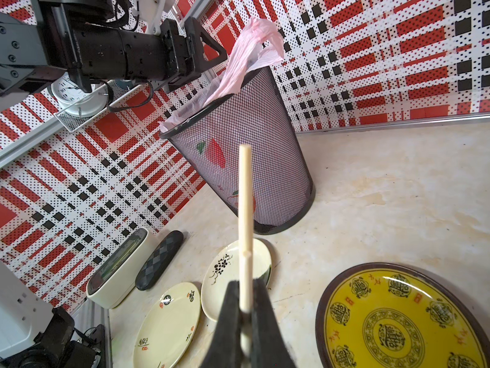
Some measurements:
Give me the fingertip distance to the glossy round white plate located at <169, 325>.
(A) 66.6 cm (B) 39.7 cm (C) 111.6 cm
(B) 39.7 cm
How far up or down in the gripper frame must the TCP shift to be aligned with the stick?
(A) 6.1 cm down (B) 6.1 cm up
(B) 6.1 cm up
To center the yellow plate located at <392, 321> on the gripper's axis, what sideways and vertical motion is required?
(A) 16.7 cm right / 14.9 cm down (B) 16.7 cm left / 14.9 cm up (C) 16.7 cm right / 14.9 cm up (D) 16.7 cm left / 14.9 cm down
(A) 16.7 cm right / 14.9 cm down
